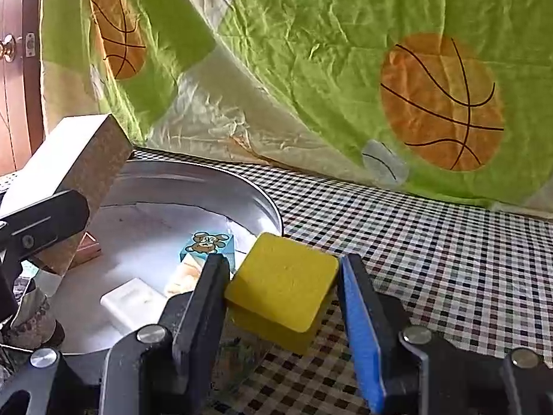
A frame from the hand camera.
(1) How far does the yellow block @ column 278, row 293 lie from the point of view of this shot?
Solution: Around 105 mm.
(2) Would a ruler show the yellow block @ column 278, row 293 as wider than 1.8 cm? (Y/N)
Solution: Y
